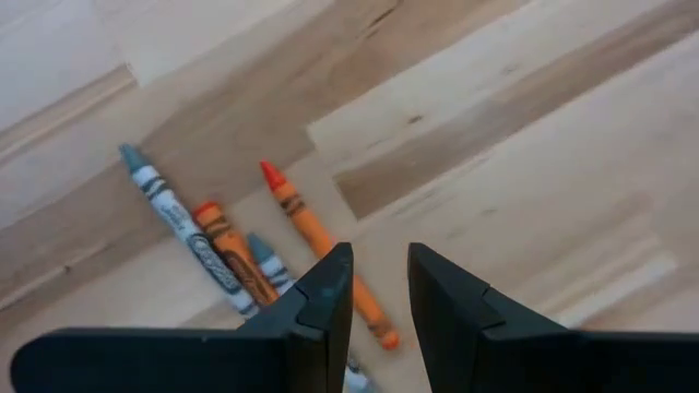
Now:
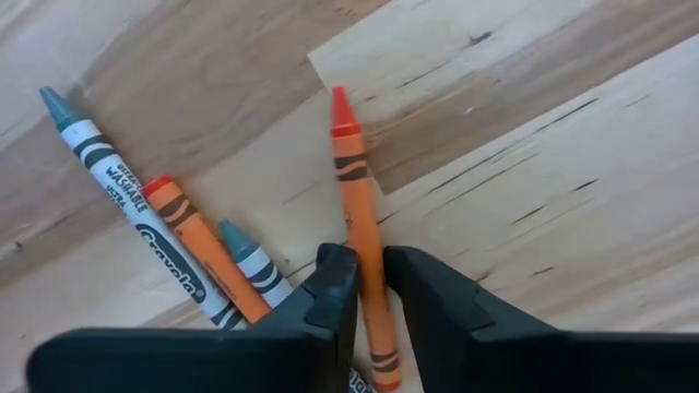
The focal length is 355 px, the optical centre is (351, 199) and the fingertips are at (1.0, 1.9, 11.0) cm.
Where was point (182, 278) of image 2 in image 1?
[218, 277]
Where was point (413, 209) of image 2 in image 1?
[376, 230]
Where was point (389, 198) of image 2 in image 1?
[359, 223]
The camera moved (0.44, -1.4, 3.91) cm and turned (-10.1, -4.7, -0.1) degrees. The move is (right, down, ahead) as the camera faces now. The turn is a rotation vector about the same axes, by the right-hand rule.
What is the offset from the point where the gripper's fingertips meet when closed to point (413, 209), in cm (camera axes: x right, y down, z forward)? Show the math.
In image 1: (376, 230)
Lens distortion: small
With the camera's turn undone = (376, 230) rotated by (10.1, 4.7, 0.1) degrees = (406, 167)
Parallax in y = 167 - 209 = -42 px
Pixels from centre = 167 - 199 = -32 px
Depth = (focal length · move down - pixels from centre · move ahead) / parallax = (355 · (-1.4) - (-32) · 3.91) / (-42) = (-497 - (-125.12)) / (-42) = -371.88 / (-42) = 8.9 cm
Right of the camera = (x - centre x) · depth / focal length = (413 - 351) · 8.9 / 355 = 1.6 cm
Down from the camera = (y - centre y) · depth / focal length = (209 - 199) · 8.9 / 355 = 0.3 cm
Offset = (right, down, depth) - fingertips = (1.6, 0.3, 8.9) - (1.0, 1.9, 11.0) = (0.6, -1.6, -2.1) cm
If I closed now, would that point be between the fingertips? no
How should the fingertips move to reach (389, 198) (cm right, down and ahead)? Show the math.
In image 1: (359, 223)
Lens distortion: small
With the camera's turn undone = (359, 223) rotated by (10.1, 4.7, 0.1) degrees = (388, 160)
Parallax in y = 160 - 198 = -38 px
Pixels from centre = 160 - 199 = -39 px
Depth = (focal length · move down - pixels from centre · move ahead) / parallax = (355 · (-1.4) - (-39) · 3.91) / (-38) = (-497 - (-152.49)) / (-38) = -344.51 / (-38) = 9.1 cm
Right of the camera = (x - centre x) · depth / focal length = (389 - 351) · 9.1 / 355 = 1.0 cm
Down from the camera = (y - centre y) · depth / focal length = (198 - 199) · 9.1 / 355 = 0.0 cm
Offset = (right, down, depth) - fingertips = (1.0, 0.0, 9.1) - (1.0, 1.9, 11.0) = (0.0, -1.9, -1.9) cm
If I closed now, would that point be between the fingertips? no
